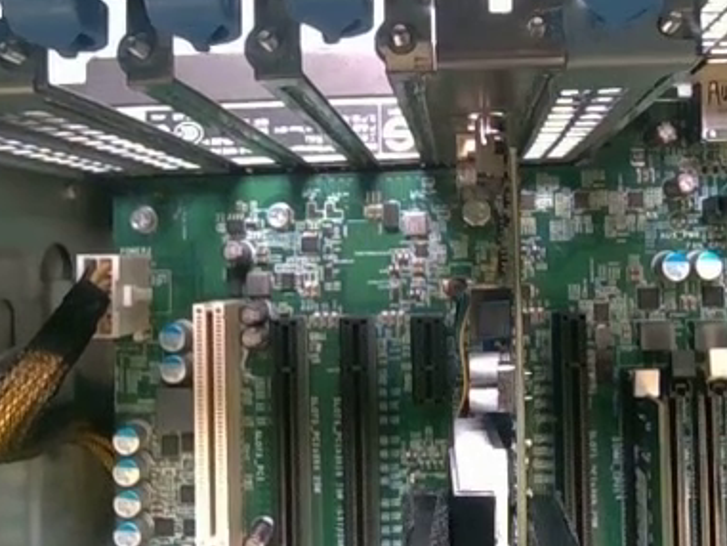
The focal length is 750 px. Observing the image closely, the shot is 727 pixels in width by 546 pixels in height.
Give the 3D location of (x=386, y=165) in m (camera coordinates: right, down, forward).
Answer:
(0.007, -0.032, 0.220)

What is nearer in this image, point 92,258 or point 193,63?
point 193,63

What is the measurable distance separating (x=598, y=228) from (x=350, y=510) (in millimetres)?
110

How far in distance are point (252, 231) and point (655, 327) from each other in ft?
0.398

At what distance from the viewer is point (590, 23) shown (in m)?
0.108

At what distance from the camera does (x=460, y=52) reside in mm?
111

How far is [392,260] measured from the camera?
0.223 metres

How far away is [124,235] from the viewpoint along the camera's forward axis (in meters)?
0.233

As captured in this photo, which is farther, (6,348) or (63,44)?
(6,348)

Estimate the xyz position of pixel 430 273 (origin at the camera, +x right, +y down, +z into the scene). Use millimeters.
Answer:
(20, 0, 221)

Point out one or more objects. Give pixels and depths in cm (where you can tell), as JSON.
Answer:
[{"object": "motherboard", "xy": [331, 245], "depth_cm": 22.5}, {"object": "gpu", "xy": [489, 434]}]

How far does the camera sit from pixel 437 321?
0.217 metres

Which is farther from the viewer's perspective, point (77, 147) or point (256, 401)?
point (256, 401)

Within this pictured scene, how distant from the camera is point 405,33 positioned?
0.366ft

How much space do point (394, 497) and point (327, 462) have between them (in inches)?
0.87

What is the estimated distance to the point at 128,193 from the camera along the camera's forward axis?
0.763 feet

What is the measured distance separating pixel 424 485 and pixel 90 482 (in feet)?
0.326

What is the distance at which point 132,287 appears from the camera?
0.216 metres
